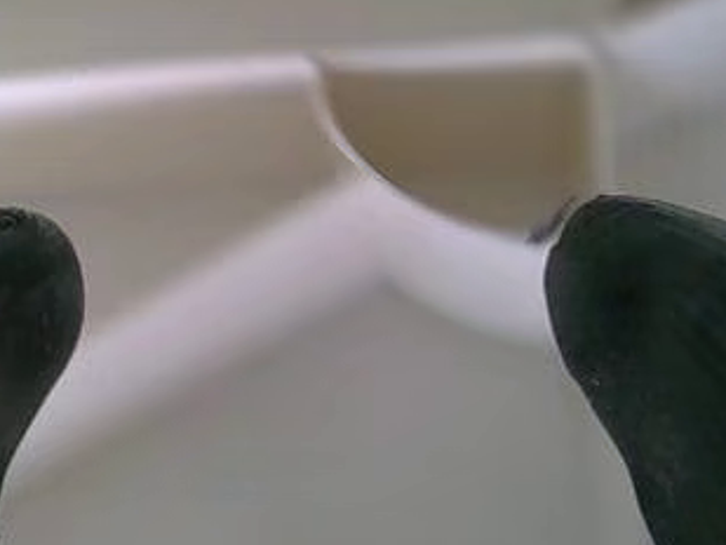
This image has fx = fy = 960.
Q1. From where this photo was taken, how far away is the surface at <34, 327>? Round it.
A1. 3 in

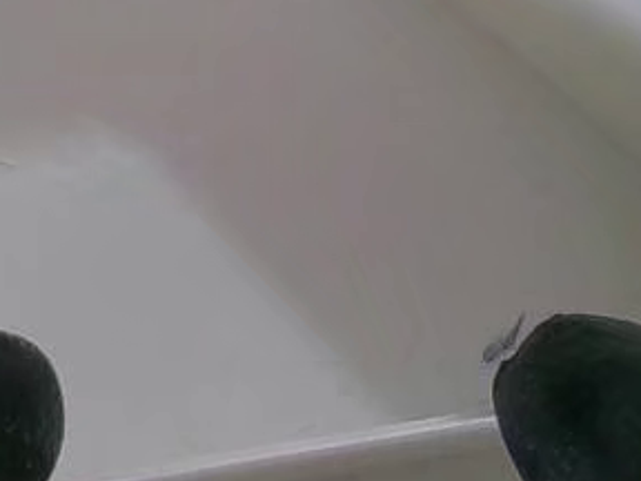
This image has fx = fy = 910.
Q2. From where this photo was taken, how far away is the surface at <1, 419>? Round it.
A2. 3 in

